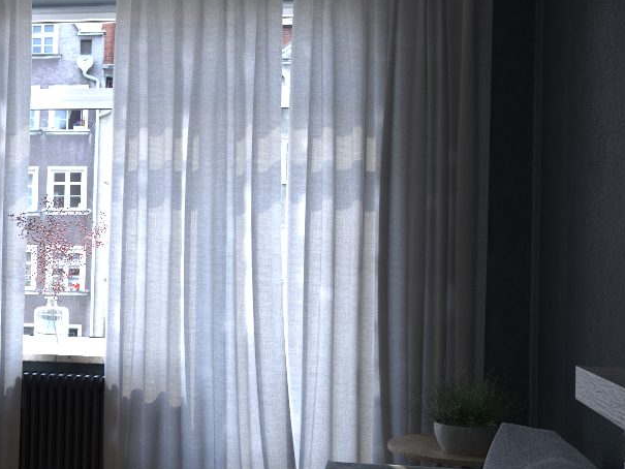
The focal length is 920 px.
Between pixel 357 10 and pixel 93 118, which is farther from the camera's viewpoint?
pixel 93 118

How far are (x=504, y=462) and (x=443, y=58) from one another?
7.18ft

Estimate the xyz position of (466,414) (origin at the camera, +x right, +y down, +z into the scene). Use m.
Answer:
(0.59, 0.70, 3.60)

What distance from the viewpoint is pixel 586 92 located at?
3375mm

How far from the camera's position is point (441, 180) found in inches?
170

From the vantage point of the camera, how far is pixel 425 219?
4.32 m

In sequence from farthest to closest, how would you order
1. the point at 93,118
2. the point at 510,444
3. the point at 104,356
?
the point at 93,118
the point at 104,356
the point at 510,444

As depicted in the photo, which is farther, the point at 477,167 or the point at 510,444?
the point at 477,167

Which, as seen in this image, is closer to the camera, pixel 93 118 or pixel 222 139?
pixel 222 139

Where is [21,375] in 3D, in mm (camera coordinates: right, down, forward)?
(-1472, 713, 4518)

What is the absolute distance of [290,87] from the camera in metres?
4.47

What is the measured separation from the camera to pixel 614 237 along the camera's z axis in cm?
291

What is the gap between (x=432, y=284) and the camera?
14.3 feet

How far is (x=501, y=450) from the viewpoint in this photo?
287 centimetres

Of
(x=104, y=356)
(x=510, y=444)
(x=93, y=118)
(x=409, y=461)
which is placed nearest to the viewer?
(x=510, y=444)

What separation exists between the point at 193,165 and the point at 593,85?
6.37 ft

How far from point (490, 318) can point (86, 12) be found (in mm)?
2674

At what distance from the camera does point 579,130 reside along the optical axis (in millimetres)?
3486

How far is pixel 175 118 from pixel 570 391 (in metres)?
2.21

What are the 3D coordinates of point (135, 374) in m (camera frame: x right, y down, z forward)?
(-0.87, 0.69, 4.45)

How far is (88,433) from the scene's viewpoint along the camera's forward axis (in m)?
4.51

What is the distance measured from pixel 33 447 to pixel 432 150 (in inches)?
96.6

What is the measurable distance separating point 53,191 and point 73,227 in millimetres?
233
